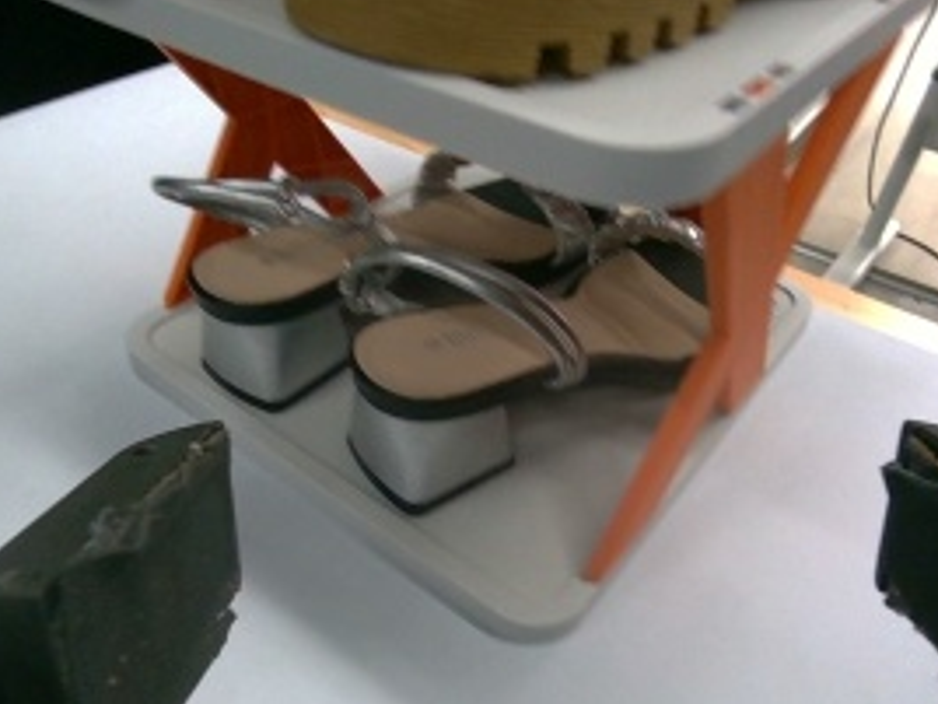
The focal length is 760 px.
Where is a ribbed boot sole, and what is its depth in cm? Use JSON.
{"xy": [512, 36], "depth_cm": 15.3}
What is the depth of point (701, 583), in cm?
27.6
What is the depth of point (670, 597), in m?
0.272
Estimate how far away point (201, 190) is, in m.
0.275
